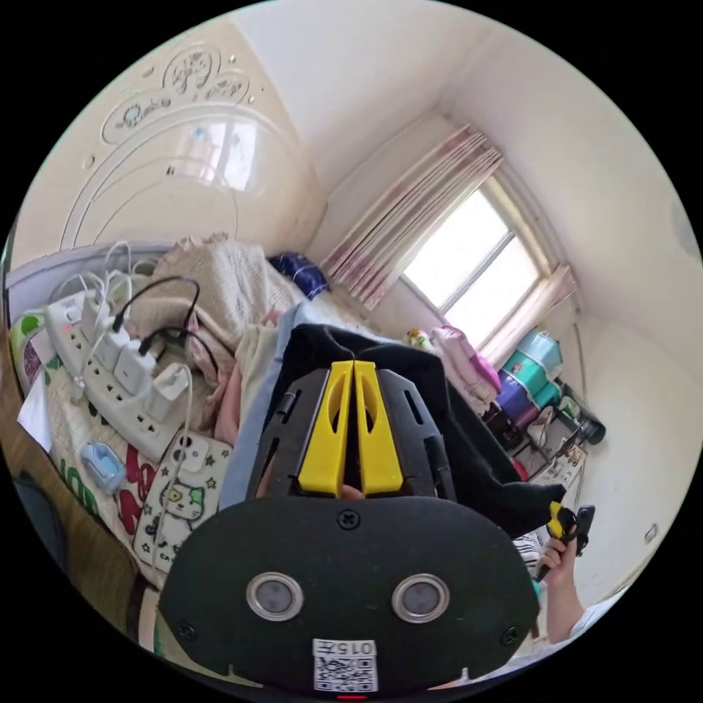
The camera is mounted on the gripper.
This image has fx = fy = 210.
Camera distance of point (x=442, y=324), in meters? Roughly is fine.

2.06 m

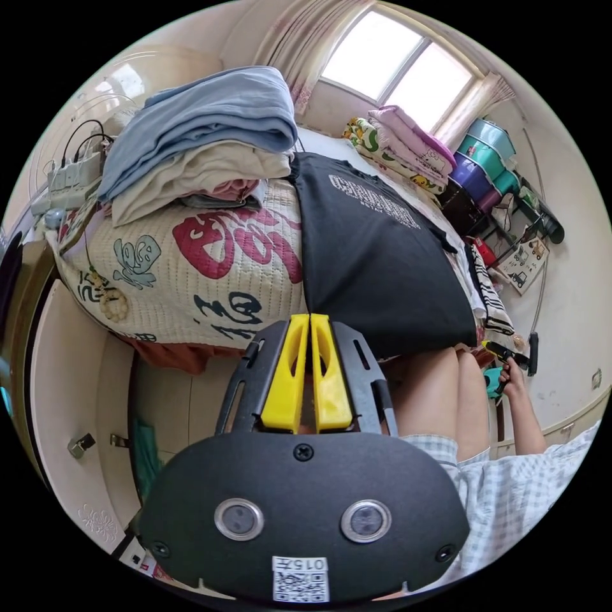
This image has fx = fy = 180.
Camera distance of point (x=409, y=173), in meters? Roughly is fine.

1.04 m

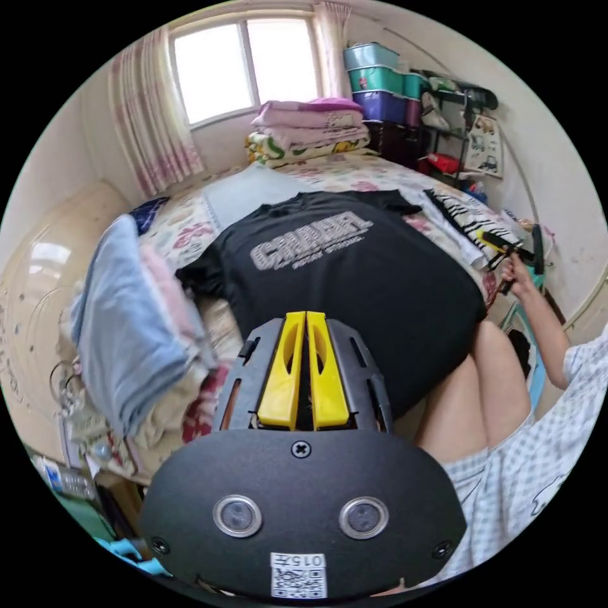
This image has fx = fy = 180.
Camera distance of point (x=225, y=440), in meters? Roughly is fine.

0.05 m

